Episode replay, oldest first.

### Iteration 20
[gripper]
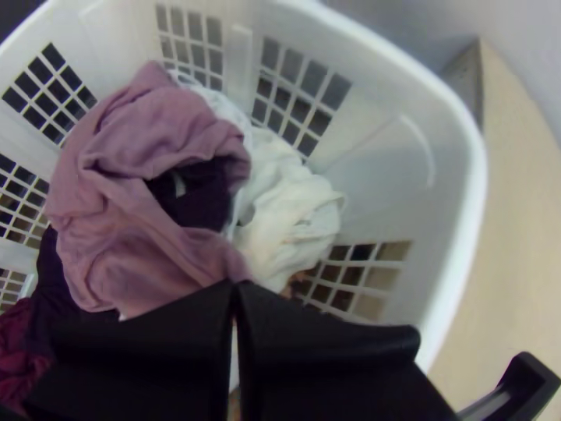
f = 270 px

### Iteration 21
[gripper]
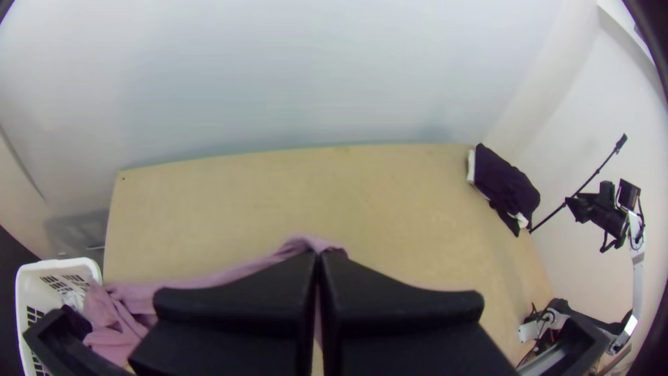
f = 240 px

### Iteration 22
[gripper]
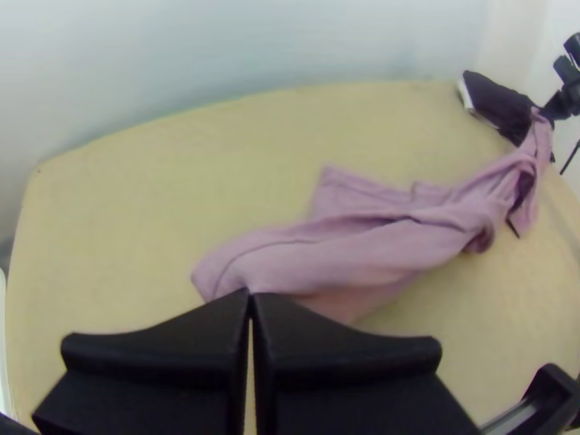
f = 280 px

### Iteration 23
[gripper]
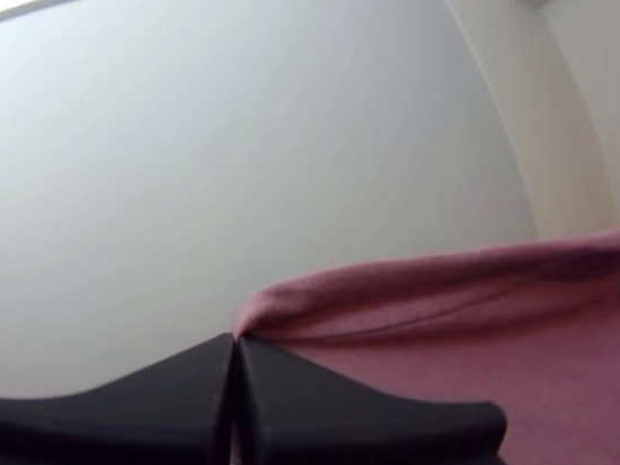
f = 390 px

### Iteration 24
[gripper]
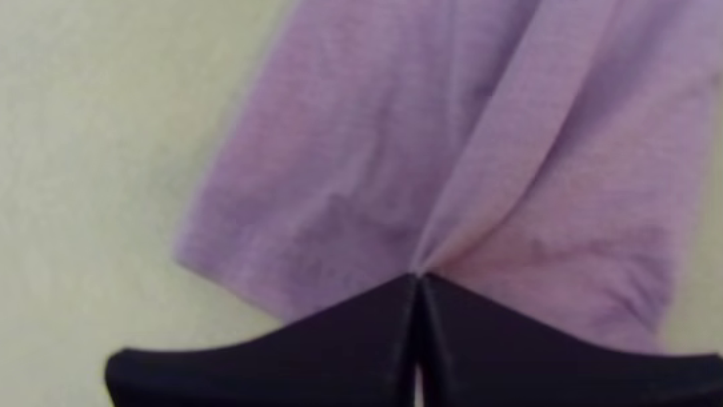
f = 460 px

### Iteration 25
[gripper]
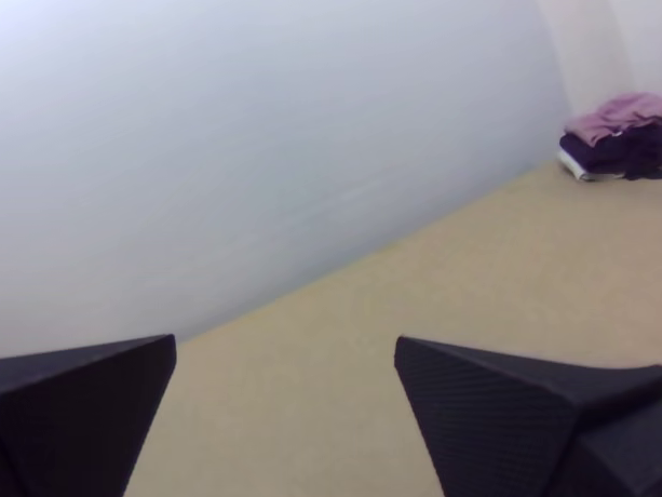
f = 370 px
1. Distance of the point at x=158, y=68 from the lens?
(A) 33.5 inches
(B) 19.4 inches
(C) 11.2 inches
B
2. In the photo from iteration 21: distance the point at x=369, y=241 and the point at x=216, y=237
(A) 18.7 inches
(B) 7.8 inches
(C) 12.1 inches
C
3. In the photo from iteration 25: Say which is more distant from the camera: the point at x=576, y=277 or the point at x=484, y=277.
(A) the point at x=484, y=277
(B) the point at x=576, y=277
A
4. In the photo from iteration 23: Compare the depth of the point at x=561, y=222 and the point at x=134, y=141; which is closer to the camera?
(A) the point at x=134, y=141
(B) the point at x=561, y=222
A
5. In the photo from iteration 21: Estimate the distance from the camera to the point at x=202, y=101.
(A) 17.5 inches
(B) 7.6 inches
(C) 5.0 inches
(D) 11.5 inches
A
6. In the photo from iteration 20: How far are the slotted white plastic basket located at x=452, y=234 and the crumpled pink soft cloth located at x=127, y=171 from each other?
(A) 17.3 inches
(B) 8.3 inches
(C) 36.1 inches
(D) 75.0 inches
B
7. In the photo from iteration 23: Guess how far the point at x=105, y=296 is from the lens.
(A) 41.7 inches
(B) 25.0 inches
B
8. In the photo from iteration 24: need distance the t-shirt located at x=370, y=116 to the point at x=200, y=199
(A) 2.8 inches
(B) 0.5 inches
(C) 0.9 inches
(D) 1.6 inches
A
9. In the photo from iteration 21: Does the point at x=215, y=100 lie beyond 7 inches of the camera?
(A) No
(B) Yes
B
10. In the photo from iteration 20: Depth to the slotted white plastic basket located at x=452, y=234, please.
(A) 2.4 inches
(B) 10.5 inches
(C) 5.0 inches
C
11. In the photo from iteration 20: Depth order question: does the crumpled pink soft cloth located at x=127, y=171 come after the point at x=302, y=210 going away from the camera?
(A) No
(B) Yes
A
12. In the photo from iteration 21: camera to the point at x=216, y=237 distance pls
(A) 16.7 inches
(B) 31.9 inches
A
